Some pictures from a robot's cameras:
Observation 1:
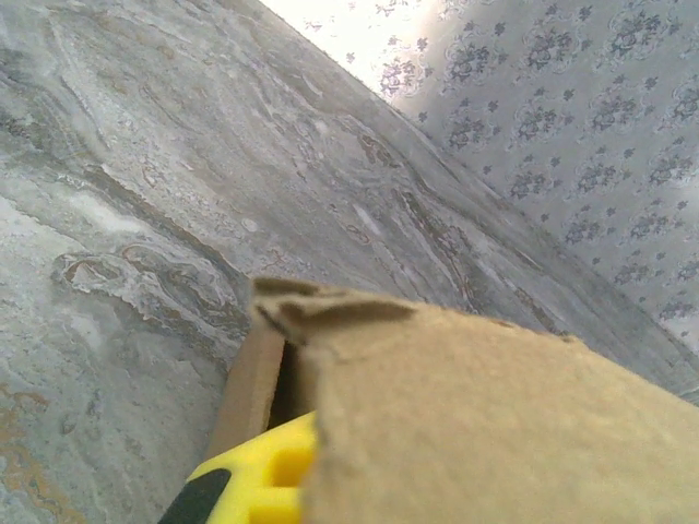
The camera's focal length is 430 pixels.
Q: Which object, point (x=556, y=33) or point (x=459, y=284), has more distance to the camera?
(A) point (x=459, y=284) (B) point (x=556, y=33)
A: B
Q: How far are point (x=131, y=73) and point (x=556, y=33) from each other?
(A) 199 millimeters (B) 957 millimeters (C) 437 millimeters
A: C
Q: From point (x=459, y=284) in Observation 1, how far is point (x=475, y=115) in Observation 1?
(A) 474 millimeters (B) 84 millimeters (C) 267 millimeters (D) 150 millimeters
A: C
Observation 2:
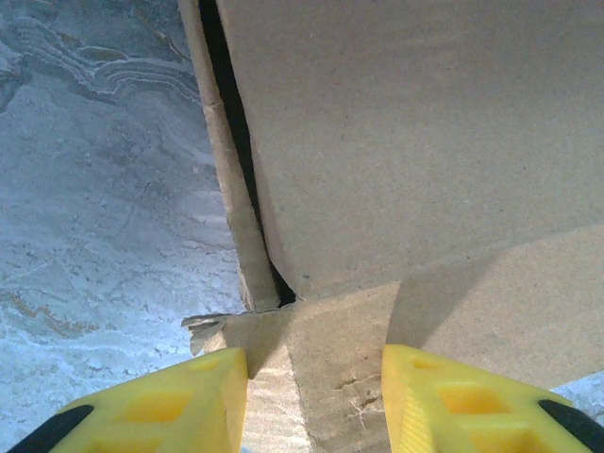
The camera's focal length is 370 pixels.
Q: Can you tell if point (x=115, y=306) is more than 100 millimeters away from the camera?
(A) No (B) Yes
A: B
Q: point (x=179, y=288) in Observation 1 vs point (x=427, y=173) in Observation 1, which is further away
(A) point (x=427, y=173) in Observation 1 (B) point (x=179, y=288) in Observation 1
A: A
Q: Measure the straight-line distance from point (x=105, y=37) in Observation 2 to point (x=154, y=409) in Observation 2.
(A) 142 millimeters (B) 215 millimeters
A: A
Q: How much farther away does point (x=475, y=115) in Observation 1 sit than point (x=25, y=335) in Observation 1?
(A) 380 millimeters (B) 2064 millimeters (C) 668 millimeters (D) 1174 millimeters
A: A
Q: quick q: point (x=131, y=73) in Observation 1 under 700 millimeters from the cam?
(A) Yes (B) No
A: A
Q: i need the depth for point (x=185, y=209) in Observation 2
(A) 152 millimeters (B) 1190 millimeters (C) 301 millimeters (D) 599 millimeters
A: A
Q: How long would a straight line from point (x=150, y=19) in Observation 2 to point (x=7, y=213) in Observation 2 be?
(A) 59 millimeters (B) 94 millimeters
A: B
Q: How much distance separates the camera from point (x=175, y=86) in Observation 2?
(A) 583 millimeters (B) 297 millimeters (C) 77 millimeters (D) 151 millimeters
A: D
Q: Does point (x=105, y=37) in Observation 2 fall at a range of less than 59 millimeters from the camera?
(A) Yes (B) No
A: B
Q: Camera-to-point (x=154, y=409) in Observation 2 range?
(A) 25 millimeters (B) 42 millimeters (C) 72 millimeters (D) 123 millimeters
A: C
